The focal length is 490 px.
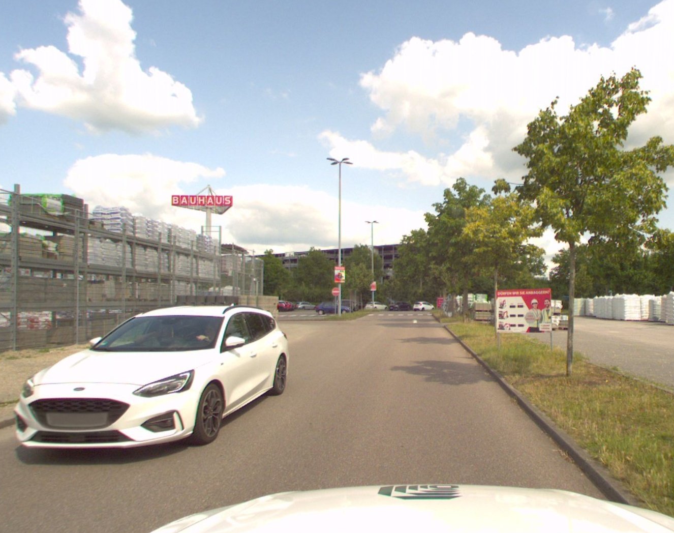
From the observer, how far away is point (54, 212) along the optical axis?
16.2 m

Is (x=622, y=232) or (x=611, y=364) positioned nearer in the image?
(x=622, y=232)

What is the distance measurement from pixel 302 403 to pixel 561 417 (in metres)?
3.74

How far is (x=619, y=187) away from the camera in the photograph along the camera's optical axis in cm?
625

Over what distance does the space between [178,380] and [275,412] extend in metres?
1.76

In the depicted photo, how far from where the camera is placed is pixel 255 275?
32119 millimetres

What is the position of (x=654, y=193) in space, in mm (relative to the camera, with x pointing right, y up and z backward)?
(5252, 1209, -7506)

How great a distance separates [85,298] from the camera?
1733 centimetres

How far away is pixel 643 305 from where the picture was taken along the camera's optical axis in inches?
1303

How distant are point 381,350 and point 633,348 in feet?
24.8

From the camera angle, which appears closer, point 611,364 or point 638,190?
point 638,190

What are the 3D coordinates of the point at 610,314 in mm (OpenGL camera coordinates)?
(21744, -3709, -36054)

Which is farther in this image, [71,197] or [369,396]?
[71,197]

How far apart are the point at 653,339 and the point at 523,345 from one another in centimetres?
818

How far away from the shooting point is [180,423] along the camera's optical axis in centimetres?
527

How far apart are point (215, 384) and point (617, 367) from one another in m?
7.13

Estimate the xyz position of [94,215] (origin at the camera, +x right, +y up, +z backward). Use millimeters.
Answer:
(-8666, 1754, -19877)

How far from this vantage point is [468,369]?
33.5 ft

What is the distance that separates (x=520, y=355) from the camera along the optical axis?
10292 mm

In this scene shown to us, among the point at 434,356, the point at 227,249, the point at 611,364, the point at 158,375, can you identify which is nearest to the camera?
the point at 158,375

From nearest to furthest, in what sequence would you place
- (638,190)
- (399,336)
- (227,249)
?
(638,190) → (399,336) → (227,249)

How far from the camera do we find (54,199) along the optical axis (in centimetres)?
1671

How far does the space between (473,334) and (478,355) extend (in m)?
6.21
